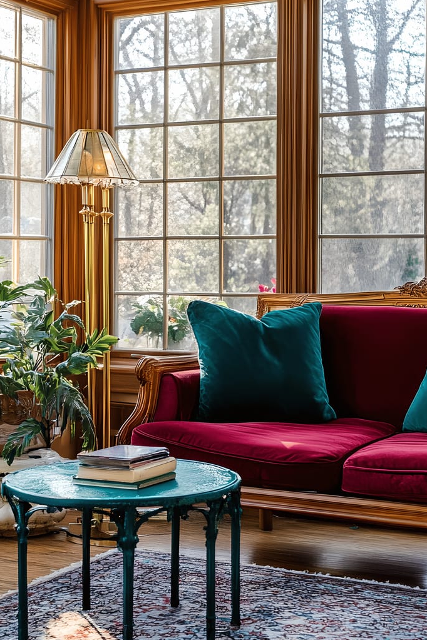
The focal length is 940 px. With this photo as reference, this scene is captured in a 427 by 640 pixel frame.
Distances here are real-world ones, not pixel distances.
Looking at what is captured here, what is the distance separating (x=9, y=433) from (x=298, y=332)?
124cm

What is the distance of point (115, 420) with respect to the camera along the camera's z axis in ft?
15.8

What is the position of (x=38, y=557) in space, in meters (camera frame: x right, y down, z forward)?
(-0.63, 0.86, 3.43)

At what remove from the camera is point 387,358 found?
381 cm

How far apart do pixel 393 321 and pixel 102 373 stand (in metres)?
1.60

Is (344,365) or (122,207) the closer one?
(344,365)

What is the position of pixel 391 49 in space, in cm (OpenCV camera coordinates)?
(81, -123, 426)

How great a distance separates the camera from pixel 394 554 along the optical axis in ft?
11.6

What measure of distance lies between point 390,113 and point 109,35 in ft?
5.30

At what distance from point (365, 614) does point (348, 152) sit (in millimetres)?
2270

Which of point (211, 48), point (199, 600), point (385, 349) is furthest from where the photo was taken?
point (211, 48)

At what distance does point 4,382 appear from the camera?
3729 mm

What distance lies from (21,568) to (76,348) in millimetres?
1561

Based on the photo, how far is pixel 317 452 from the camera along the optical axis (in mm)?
3106

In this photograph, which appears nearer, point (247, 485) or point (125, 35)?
point (247, 485)

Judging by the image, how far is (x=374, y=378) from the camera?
3.82 metres

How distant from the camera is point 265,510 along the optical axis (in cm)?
358

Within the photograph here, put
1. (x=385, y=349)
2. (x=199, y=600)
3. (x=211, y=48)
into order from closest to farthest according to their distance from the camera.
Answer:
(x=199, y=600)
(x=385, y=349)
(x=211, y=48)

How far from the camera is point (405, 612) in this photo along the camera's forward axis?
9.42 feet

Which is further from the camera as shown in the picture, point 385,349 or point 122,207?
point 122,207

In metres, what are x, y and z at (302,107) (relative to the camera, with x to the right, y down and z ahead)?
(0.42, -1.00, 4.38)

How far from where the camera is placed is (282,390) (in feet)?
12.0

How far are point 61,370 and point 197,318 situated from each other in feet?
1.97
